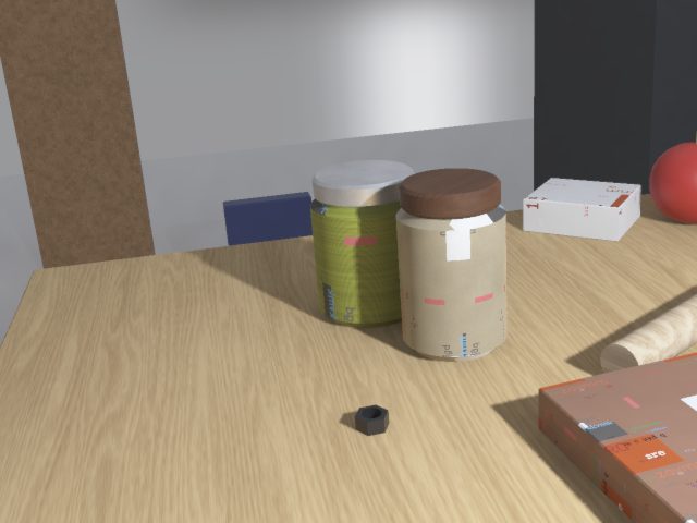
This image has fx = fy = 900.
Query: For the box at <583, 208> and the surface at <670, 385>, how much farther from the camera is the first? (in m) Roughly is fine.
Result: The difference in camera distance, the box at <583, 208> minus the surface at <670, 385>, is 0.27 metres.
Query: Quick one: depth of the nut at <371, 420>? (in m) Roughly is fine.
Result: The estimated depth of the nut at <371, 420> from the camera is 0.47 metres.
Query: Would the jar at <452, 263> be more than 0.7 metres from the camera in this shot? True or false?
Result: False.
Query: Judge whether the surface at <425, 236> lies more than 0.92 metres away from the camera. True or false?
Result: False.
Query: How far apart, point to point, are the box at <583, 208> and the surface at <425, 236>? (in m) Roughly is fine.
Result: The box at <583, 208> and the surface at <425, 236> sit about 0.25 metres from each other.
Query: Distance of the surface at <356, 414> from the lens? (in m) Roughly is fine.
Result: The surface at <356, 414> has a depth from the camera of 0.48 metres.
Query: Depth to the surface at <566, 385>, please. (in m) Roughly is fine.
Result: The camera sees the surface at <566, 385> at a depth of 0.46 metres.
